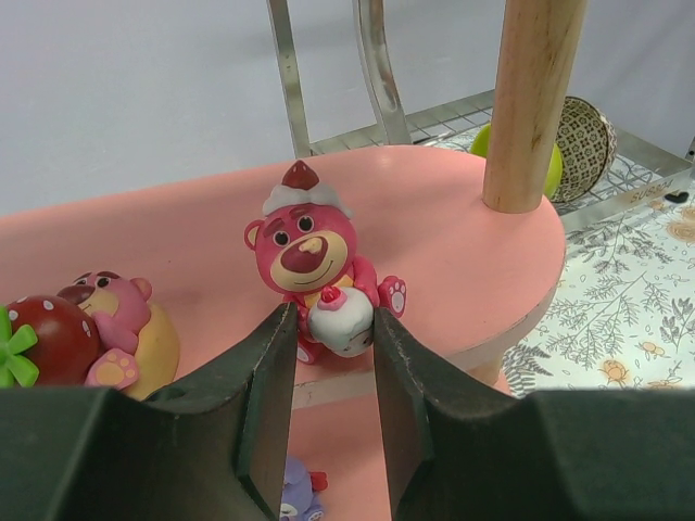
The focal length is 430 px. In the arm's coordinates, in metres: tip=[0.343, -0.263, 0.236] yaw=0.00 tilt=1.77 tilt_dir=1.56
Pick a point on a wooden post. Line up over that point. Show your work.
Wooden post: pixel (541, 29)
Where the gripper would land: (335, 315)
Gap right in the picture ≈ 0.086 m
Gap up in the picture ≈ 0.080 m
Picture right, in the arm's axes = (cos(yaw), sin(yaw)) = (cos(0.00), sin(0.00)) = (1.000, 0.000)
Picture up, in the arm's axes = (-sin(yaw), cos(yaw)) = (0.000, 1.000)
Move = gap right × picture right + gap up × picture up = 0.086 × (1.000, 0.000) + 0.080 × (0.000, 1.000) = (0.086, 0.080) m
Goal = tip + move = (0.343, -0.263) + (0.086, 0.080) = (0.429, -0.183) m
Distance to move = √(0.086² + 0.080²) = 0.117 m
Lined up before the move (within 0.02 m)? 0.117 ≥ 0.02, so no
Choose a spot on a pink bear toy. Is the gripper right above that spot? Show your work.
Pink bear toy: pixel (302, 243)
Where the gripper would land: (335, 315)
Gap right in the picture ≈ -0.008 m
Gap up in the picture ≈ 0.010 m
Picture right, in the arm's axes = (cos(yaw), sin(yaw)) = (cos(0.00), sin(0.00)) = (1.000, 0.000)
Picture up, in the arm's axes = (-sin(yaw), cos(yaw)) = (0.000, 1.000)
Move = gap right × picture right + gap up × picture up = -0.008 × (1.000, 0.000) + 0.010 × (0.000, 1.000) = (-0.008, 0.010) m
Goal = tip + move = (0.343, -0.263) + (-0.008, 0.010) = (0.335, -0.253) m
Distance to move = √((-0.008)² + 0.010²) = 0.013 m
Lined up (within 0.02 m)? 0.013 < 0.02, so yes
